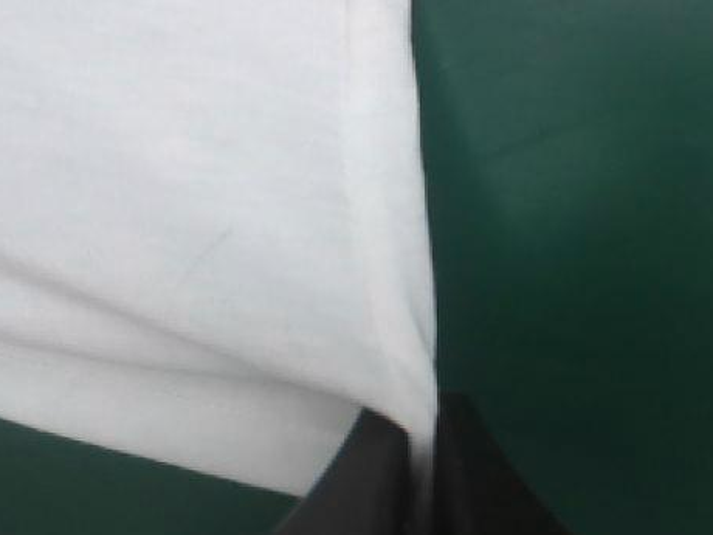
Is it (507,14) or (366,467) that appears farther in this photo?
(507,14)

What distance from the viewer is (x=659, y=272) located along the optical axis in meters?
0.126

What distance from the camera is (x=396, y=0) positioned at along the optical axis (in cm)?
12.8

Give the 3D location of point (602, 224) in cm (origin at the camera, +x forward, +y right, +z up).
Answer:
(12.8, 4.2, 0.7)

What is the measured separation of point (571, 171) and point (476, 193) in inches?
0.66

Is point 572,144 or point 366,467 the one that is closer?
point 366,467

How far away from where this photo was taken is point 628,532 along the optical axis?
13.8cm

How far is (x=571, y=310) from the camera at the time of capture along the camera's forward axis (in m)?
0.133

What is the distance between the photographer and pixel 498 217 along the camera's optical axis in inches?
5.29

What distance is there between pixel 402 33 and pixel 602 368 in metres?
0.068

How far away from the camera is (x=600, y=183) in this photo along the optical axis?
0.127 metres

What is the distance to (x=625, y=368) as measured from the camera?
0.431 ft

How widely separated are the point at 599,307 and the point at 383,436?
0.051 meters

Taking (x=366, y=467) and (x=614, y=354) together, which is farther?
(x=614, y=354)

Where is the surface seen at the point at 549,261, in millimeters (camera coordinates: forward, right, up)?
(133, 34, 1)

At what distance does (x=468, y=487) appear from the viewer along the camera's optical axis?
89 mm

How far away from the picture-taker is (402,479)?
9.6 centimetres

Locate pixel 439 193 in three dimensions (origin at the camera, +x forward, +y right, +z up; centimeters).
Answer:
(13.5, 1.5, 1.3)

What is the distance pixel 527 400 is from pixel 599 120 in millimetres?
52

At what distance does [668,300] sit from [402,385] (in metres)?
0.047
